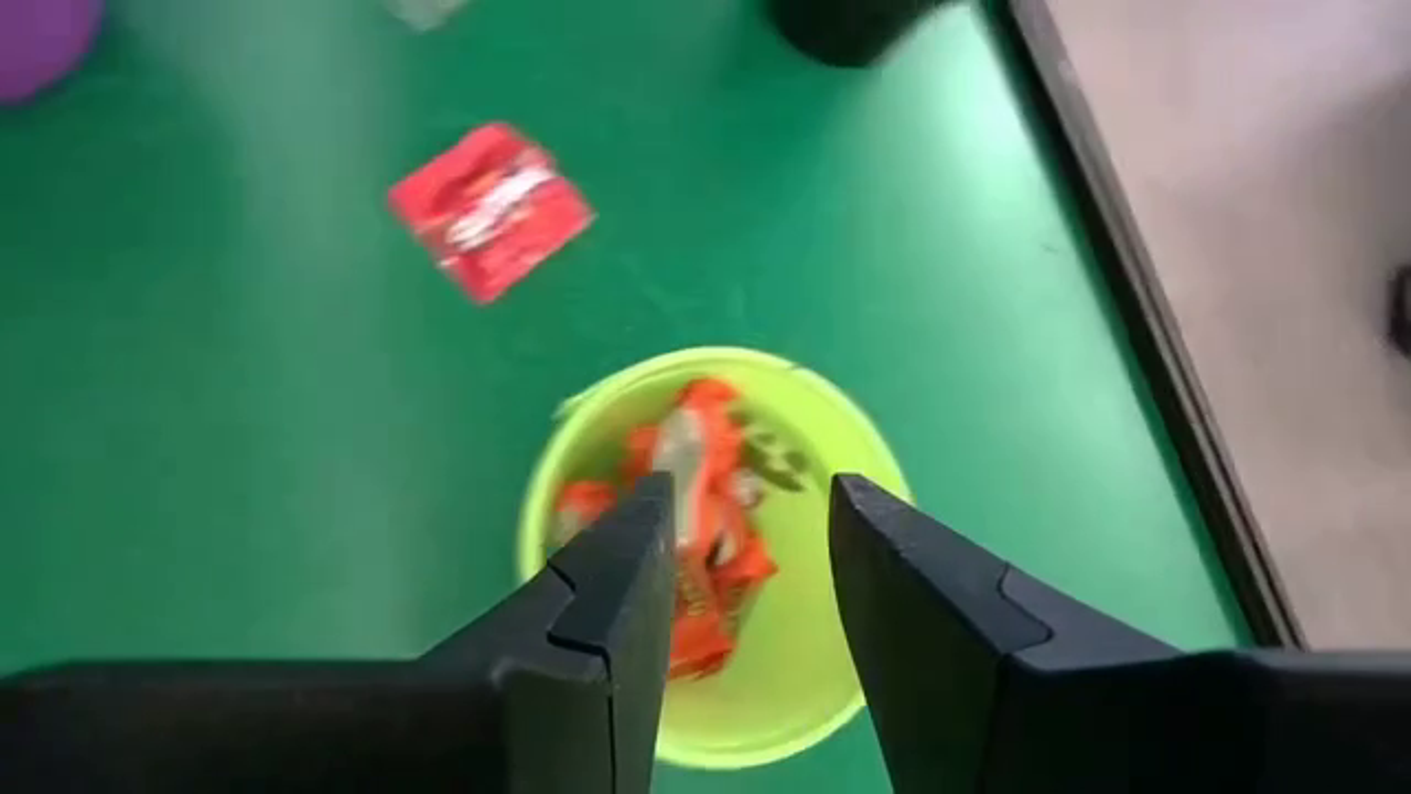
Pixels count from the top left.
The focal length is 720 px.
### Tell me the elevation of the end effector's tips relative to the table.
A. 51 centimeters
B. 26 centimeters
B

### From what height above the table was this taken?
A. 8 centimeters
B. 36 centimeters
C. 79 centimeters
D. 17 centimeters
B

